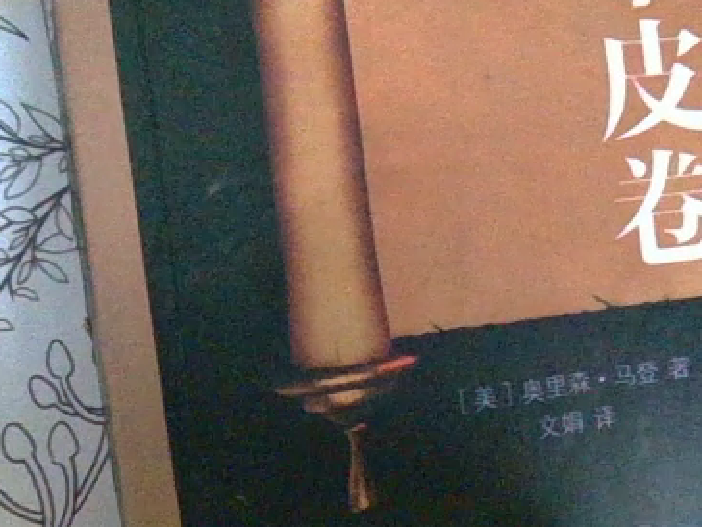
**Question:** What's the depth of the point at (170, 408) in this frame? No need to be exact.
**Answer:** I'd estimate 0.08 metres.

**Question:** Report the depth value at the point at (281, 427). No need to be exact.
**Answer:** Close to 0.09 metres.

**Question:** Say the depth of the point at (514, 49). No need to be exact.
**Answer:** Looks like 0.10 metres.

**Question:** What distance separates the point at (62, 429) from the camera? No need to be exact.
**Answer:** 0.09 metres, roughly.

